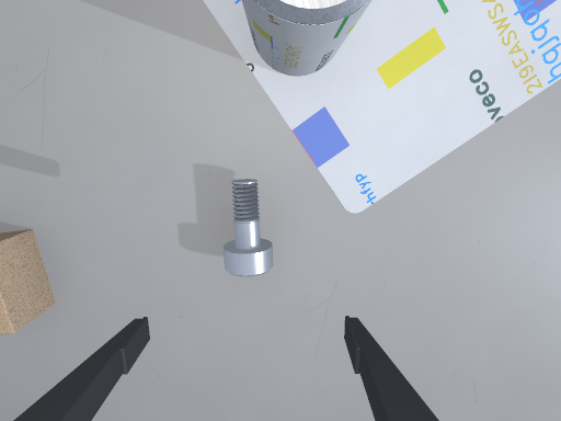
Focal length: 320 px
Input: Checking: how far is the point at (x=261, y=373) from the bolt at (x=247, y=235)? (Unit: m) Reply in plain English.
Output: The 3D distance between the point at (x=261, y=373) and the bolt at (x=247, y=235) comes to 0.145 m.
Input: Between the point at (x=175, y=374) and the point at (x=58, y=43), which is further from where the shot was taken? Reply in plain English.
Output: For the point at (x=58, y=43) versus the point at (x=175, y=374), the deeper object is the point at (x=175, y=374).
Input: Does the bolt at (x=247, y=235) or the point at (x=212, y=336) sit farther from the camera? Reply in plain English.
Output: As for the bolt at (x=247, y=235) and the point at (x=212, y=336), the farther away is the point at (x=212, y=336).
Input: I'd like the distance from the camera to the point at (x=332, y=367). (Unit: m) Reply in plain English.
Output: Measured from the camera, the point at (x=332, y=367) is 0.299 m away.
Input: i need the depth for the point at (x=396, y=4)
(Unit: m) Reply in plain English.
Output: The distance between the camera and the point at (x=396, y=4) comes out to 0.232 m.
Input: How far off is the point at (x=58, y=43) from the point at (x=437, y=9)? (Unit: m) Reply in plain English.
Output: A string stretched from the point at (x=437, y=9) to the point at (x=58, y=43) would measure 0.276 m.
Input: What distance separates the point at (x=261, y=373) from the camera? (Unit: m) Reply in plain English.
Output: The camera sees the point at (x=261, y=373) at a depth of 0.300 m.
Input: Checking: how far is the point at (x=437, y=9) from my camera right now? (Unit: m) Reply in plain English.
Output: The distance between the lens and the point at (x=437, y=9) is 0.232 m.
